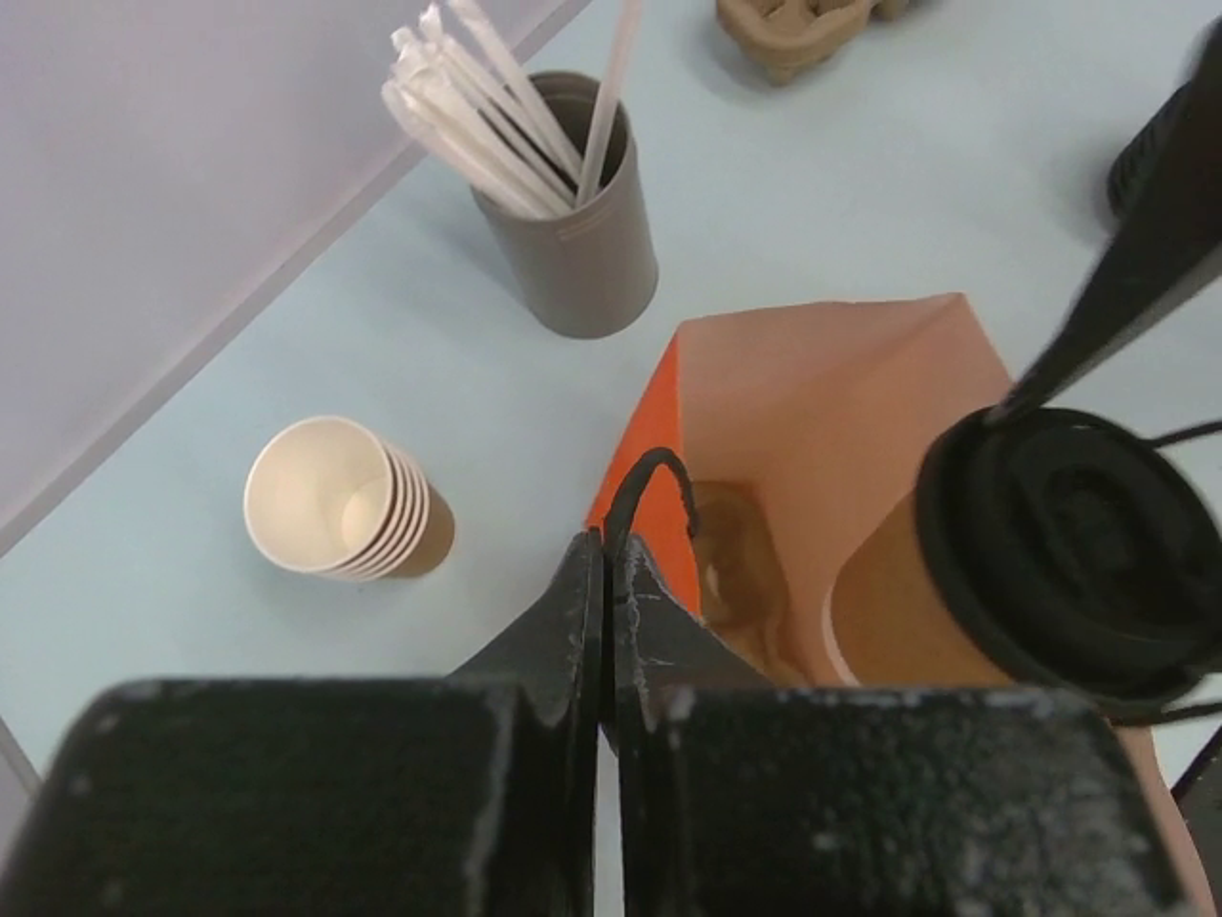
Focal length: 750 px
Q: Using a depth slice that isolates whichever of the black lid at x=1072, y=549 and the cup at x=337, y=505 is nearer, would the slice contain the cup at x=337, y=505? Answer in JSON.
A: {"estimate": "no"}
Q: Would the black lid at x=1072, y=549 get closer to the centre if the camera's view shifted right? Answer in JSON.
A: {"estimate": "yes"}
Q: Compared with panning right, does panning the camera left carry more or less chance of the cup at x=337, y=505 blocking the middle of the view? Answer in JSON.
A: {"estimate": "more"}
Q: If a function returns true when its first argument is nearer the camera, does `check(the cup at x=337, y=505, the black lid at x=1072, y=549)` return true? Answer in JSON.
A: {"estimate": "no"}
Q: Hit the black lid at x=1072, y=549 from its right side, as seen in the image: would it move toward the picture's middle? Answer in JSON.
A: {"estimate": "yes"}
